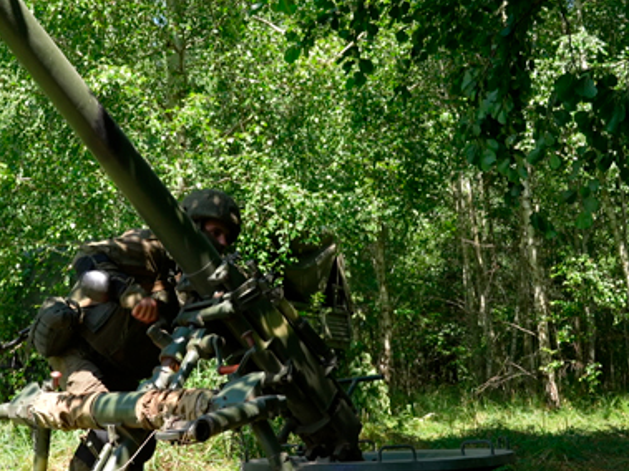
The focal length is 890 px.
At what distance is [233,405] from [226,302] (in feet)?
1.94

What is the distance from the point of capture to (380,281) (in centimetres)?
1614

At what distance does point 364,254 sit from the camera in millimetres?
17664

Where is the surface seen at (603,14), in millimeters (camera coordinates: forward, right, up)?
(15443, 4802, 3716)

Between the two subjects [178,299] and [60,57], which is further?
[178,299]

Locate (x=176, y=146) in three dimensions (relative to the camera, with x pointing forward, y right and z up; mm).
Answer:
(9659, -1513, 975)

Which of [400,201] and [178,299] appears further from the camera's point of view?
[400,201]

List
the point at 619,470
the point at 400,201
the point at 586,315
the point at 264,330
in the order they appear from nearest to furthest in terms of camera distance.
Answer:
1. the point at 264,330
2. the point at 619,470
3. the point at 400,201
4. the point at 586,315

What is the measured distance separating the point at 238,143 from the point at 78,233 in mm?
1952

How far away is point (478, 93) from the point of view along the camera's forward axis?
4.68 m

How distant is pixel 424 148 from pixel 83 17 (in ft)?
15.3

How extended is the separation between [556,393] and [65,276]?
7.50 meters

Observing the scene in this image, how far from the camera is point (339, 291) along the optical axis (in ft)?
36.8

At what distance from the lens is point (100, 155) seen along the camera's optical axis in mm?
3469

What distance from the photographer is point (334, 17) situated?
5.12 metres

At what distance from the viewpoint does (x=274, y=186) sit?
902 centimetres

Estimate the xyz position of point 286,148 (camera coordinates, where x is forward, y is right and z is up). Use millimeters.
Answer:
(10095, -326, 988)

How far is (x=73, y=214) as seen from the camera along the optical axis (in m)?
9.29

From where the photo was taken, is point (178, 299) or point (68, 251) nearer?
point (178, 299)

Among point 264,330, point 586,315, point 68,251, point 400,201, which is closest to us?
point 264,330

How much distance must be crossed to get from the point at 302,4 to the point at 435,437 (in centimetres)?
543

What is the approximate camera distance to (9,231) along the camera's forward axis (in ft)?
32.4

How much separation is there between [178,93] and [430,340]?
36.5 feet
